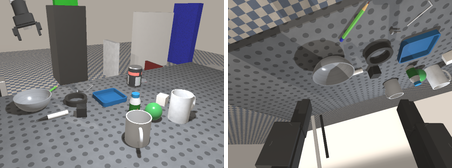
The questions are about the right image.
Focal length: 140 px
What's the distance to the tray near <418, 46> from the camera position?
51.9 cm
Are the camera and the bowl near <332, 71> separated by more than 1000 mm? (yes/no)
No
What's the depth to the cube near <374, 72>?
56.8 cm
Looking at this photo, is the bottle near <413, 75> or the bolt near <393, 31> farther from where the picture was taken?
The bottle
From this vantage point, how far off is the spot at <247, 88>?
51.4 cm
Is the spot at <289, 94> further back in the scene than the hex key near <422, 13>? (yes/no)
Yes
